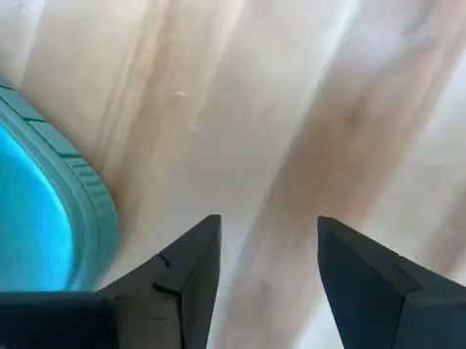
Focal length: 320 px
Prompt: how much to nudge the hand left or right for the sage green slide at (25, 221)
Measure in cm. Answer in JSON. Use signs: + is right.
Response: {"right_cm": -10.8}

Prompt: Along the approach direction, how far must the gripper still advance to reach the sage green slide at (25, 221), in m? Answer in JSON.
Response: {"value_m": 0.028}

